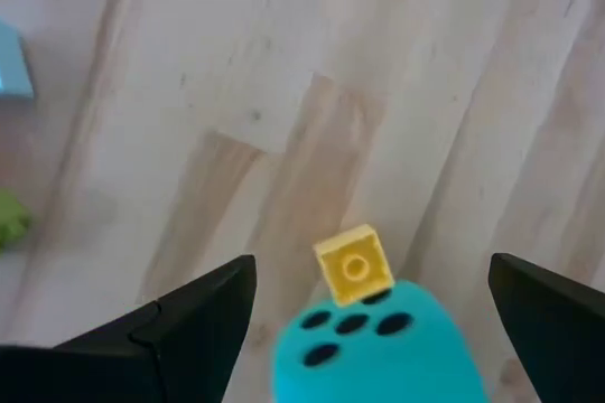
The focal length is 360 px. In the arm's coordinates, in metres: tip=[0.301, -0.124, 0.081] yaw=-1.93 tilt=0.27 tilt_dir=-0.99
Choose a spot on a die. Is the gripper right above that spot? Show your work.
Die: pixel (366, 353)
Spot straight below the gripper: (333, 217)
Error right in the picture ≈ 0.005 m
Error up in the picture ≈ -0.045 m
Picture right, in the arm's axes = (cos(yaw), sin(yaw)) = (cos(-1.93), sin(-1.93)) = (-0.352, -0.936)
Picture up, in the arm's axes = (-sin(yaw), cos(yaw)) = (0.936, -0.352)
Move = error right * picture right + error up * picture up = 0.005 * (-0.352, -0.936) + (-0.045) * (0.936, -0.352) = (-0.044, 0.011) m
Target = tip + move = (0.301, -0.124) + (-0.044, 0.011) = (0.257, -0.113) m
Distance to move = sqrt((-0.044)^2 + 0.011^2) = 0.045 m
Lined up (within 0.02 m)? 0.045 >= 0.02, so no
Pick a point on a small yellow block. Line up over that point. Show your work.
Small yellow block: pixel (353, 265)
Spot straight below the gripper: (333, 217)
Error right in the picture ≈ 0.007 m
Error up in the picture ≈ -0.022 m
Picture right, in the arm's axes = (cos(yaw), sin(yaw)) = (cos(-1.93), sin(-1.93)) = (-0.352, -0.936)
Picture up, in the arm's axes = (-sin(yaw), cos(yaw)) = (0.936, -0.352)
Move = error right * picture right + error up * picture up = 0.007 * (-0.352, -0.936) + (-0.022) * (0.936, -0.352) = (-0.023, 0.001) m
Target = tip + move = (0.301, -0.124) + (-0.023, 0.001) = (0.278, -0.123) m
Distance to move = sqrt((-0.023)^2 + 0.001^2) = 0.023 m
Lined up before moving (within 0.02 m)? 0.023 >= 0.02, so no
